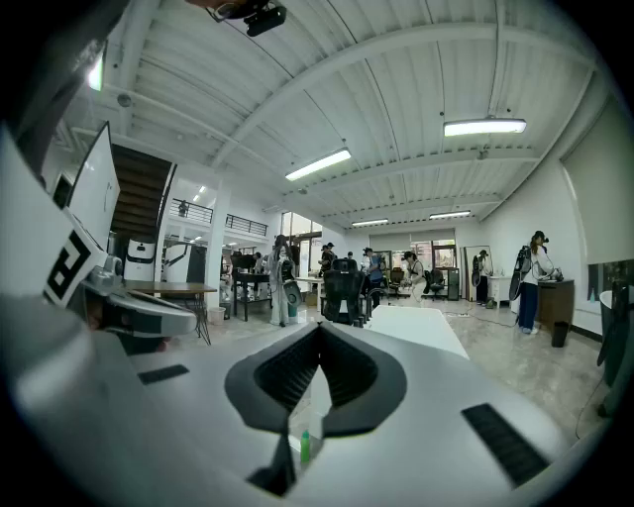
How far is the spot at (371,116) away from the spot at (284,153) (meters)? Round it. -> 1.5
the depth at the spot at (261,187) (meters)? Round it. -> 3.3
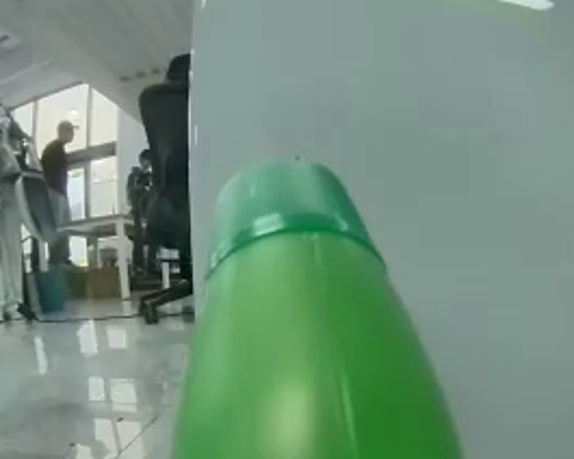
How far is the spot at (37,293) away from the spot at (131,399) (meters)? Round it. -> 2.2
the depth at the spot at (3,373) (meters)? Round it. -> 0.6
